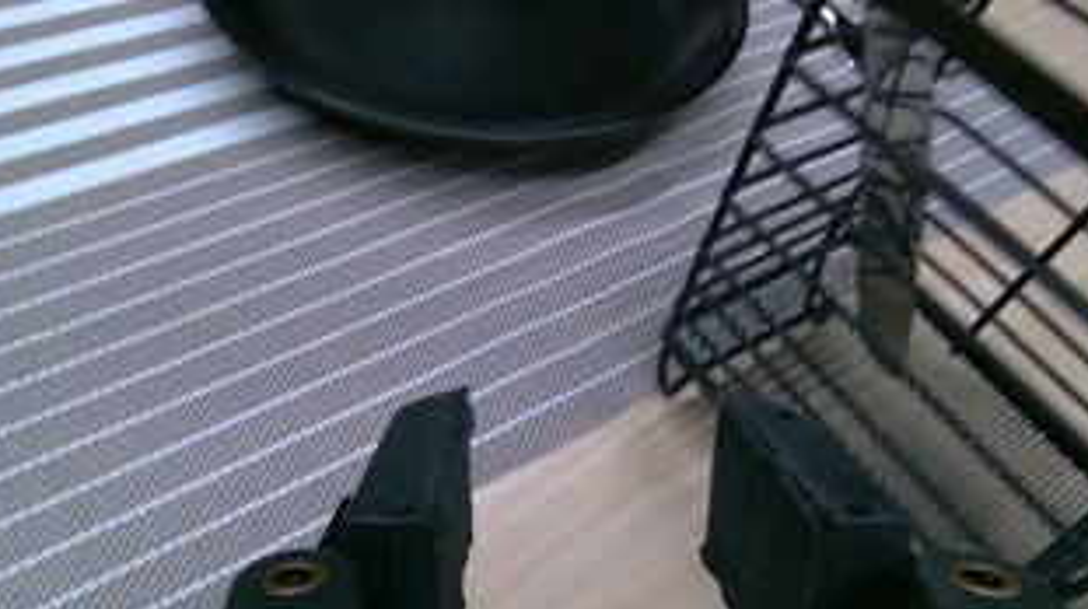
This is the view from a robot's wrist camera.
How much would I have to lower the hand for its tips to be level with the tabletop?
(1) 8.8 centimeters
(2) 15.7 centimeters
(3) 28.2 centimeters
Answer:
1
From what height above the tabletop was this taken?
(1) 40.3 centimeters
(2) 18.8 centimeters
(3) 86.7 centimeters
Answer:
2
